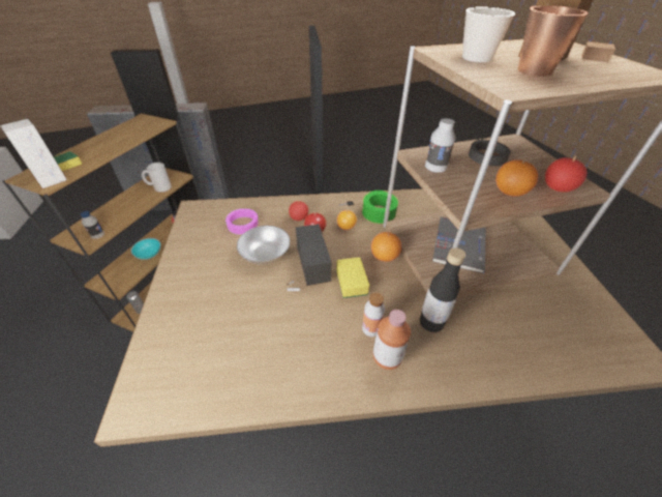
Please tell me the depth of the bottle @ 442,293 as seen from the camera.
About 70.4 centimeters

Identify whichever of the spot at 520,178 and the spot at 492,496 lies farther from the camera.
The spot at 492,496

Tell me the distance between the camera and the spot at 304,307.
About 84.7 centimeters

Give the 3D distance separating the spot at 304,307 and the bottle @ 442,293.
About 33.2 centimeters

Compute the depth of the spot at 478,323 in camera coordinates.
About 81.7 centimeters

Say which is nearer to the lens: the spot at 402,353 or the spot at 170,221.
The spot at 402,353

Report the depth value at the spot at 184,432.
About 63.8 centimeters

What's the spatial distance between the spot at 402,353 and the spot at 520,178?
About 43.4 centimeters

